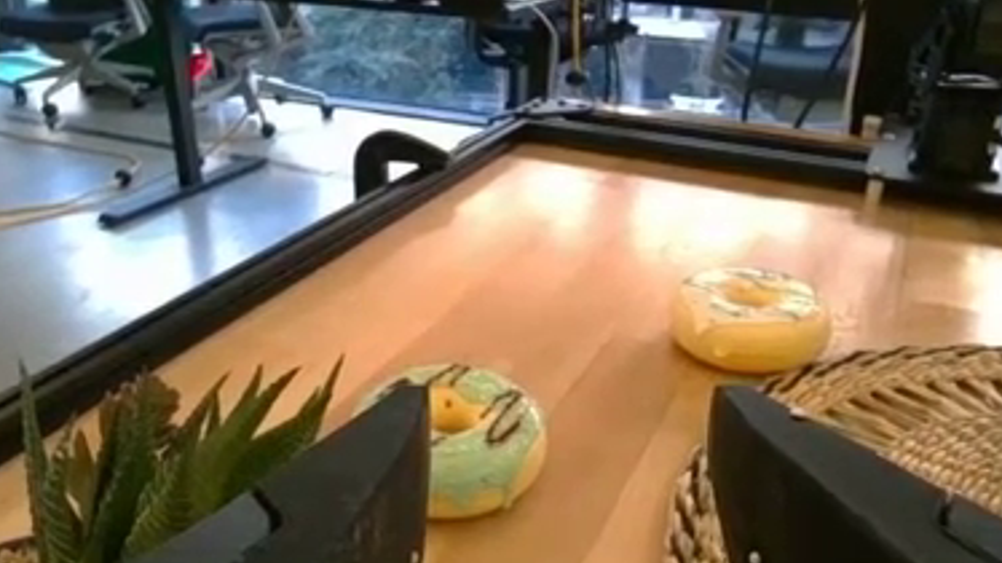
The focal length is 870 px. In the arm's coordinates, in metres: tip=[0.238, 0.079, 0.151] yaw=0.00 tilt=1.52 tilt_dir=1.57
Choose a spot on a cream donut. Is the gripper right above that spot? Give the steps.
Cream donut: at (754, 312)
Going straight down, the gripper lands: below the picture
Gap right in the picture: about 0.123 m
Gap up in the picture: about 0.309 m
Picture right, in the arm's axes = (cos(yaw), sin(yaw)) = (cos(0.00), sin(0.00)) = (1.000, 0.000)
Picture up, in the arm's axes = (-sin(yaw), cos(yaw)) = (0.000, 1.000)
Move = gap right * picture right + gap up * picture up = 0.123 * (1.000, 0.000) + 0.309 * (0.000, 1.000) = (0.123, 0.309) m
New position = tip + move = (0.238, 0.079) + (0.123, 0.309) = (0.361, 0.388) m
Distance to move = sqrt(0.123^2 + 0.309^2) = 0.333 m
Lined up (within 0.02 m)? 0.333 >= 0.02, so no
